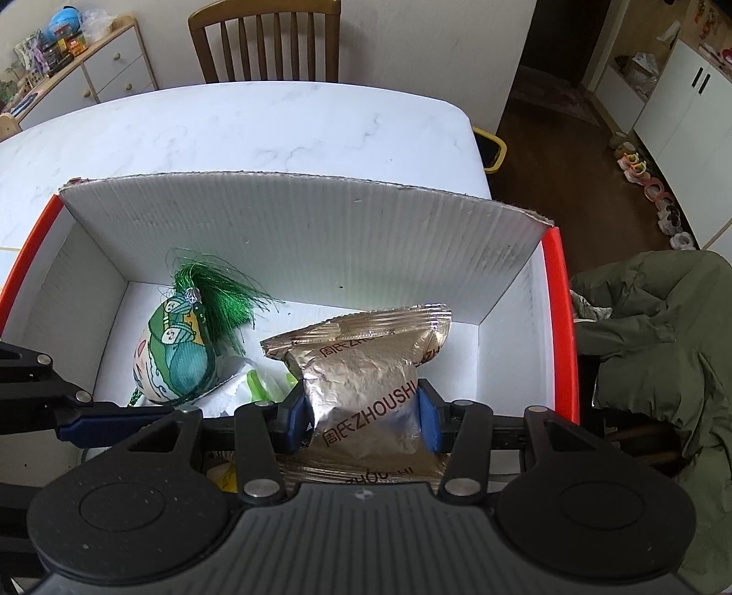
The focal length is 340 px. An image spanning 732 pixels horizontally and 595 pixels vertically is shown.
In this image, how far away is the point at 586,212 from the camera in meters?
1.323

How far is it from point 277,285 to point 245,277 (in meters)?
0.021

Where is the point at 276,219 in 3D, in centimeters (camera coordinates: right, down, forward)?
(-4.2, -4.2, 15.9)

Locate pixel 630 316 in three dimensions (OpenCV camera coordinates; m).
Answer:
(0.409, 0.017, 0.406)

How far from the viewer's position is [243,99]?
350 mm

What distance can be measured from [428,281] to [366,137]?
7.94 inches

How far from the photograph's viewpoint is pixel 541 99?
1.770 metres

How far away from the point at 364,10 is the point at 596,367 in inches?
42.57

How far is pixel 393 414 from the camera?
0.411ft

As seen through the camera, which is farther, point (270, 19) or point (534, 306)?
point (270, 19)

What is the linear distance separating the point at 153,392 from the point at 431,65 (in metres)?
1.138

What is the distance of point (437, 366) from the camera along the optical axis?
0.693 ft

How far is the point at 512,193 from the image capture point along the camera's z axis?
4.372 feet

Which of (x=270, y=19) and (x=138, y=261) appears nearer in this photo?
(x=138, y=261)

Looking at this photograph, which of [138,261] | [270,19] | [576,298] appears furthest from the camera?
[270,19]

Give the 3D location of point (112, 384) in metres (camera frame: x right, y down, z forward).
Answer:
(-0.181, 0.057, 0.195)

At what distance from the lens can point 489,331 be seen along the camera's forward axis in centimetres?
20.2

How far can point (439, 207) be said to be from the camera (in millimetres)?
138

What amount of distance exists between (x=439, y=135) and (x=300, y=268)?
23.1cm

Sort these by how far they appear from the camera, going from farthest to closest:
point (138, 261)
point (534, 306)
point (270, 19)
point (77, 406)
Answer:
point (270, 19) > point (138, 261) > point (534, 306) > point (77, 406)

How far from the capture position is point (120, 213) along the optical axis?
0.160 m

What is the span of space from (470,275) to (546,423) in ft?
0.352

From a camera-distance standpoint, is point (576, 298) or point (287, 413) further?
point (576, 298)
